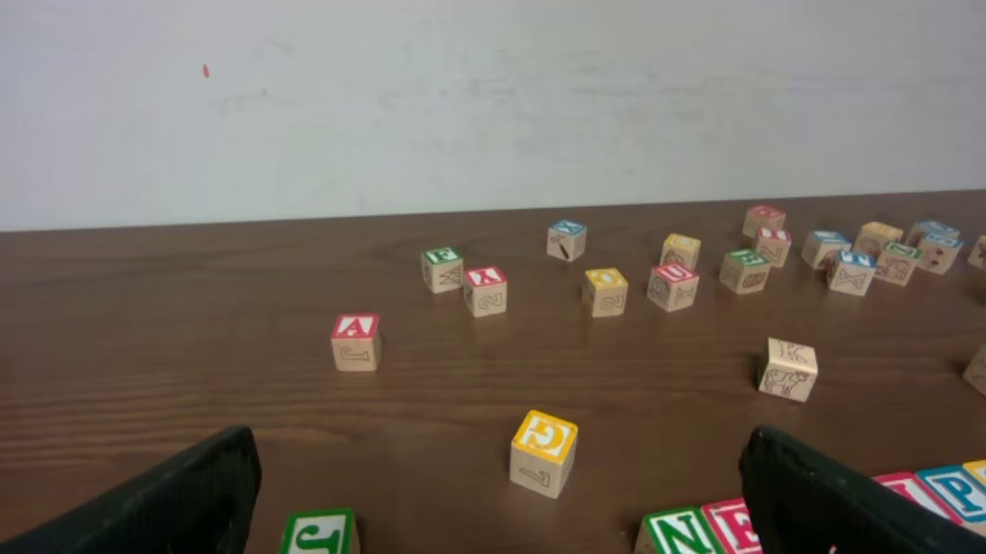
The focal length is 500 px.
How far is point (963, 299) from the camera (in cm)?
46.2
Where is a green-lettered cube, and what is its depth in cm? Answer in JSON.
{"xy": [319, 531], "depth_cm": 22.8}
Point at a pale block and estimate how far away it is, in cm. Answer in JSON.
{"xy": [484, 291], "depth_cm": 41.8}
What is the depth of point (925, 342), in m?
0.405
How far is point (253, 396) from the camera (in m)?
0.345
